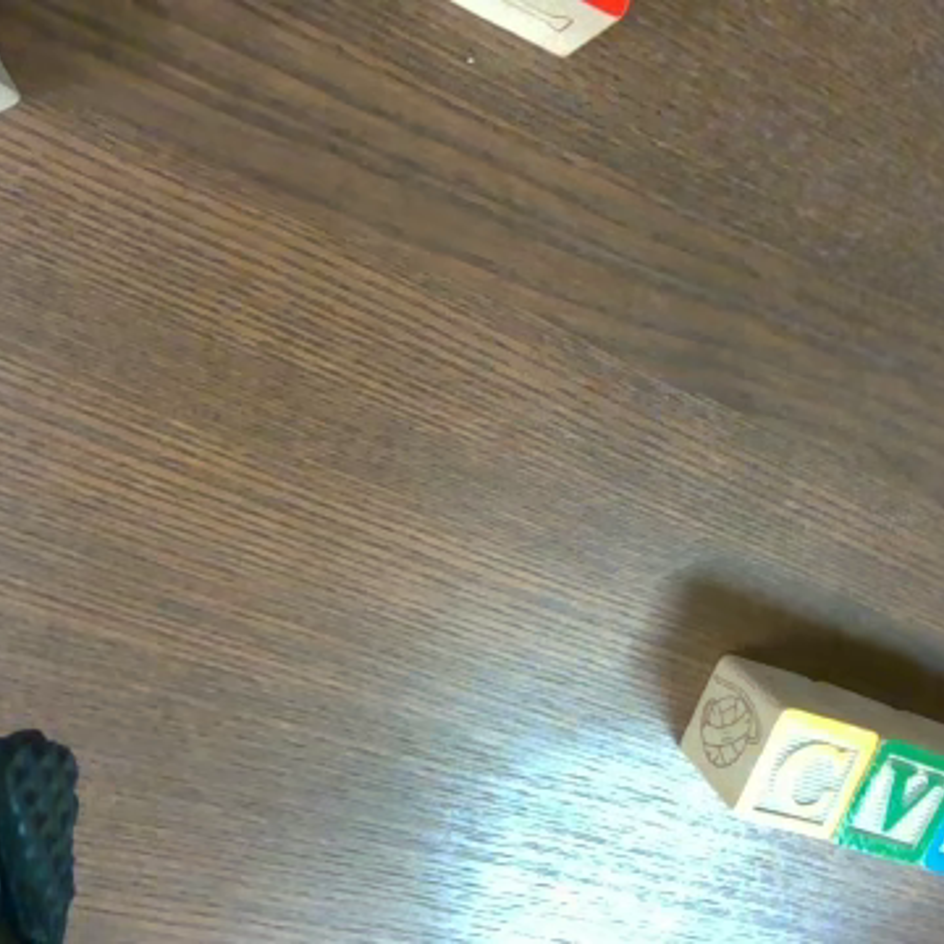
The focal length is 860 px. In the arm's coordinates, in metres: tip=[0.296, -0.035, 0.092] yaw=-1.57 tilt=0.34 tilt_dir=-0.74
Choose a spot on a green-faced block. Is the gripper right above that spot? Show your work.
Green-faced block: pixel (916, 777)
Where the gripper would land: (384, 529)
Error right in the image: about 0.127 m
Error up in the image: about -0.063 m
Image right, in the arm's axes = (cos(yaw), sin(yaw)) = (cos(-1.57), sin(-1.57)) = (0.001, -1.000)
Image up, in the arm's axes = (-sin(yaw), cos(yaw)) = (1.000, 0.001)
Move = error right * image right + error up * image up = 0.127 * (0.001, -1.000) + (-0.063) * (1.000, 0.001) = (-0.063, -0.127) m
New position = tip + move = (0.296, -0.035) + (-0.063, -0.127) = (0.233, -0.162) m
Distance to move = sqrt((-0.063)^2 + (-0.127)^2) = 0.142 m
Lined up (within 0.02 m)? 0.142 >= 0.02, so no
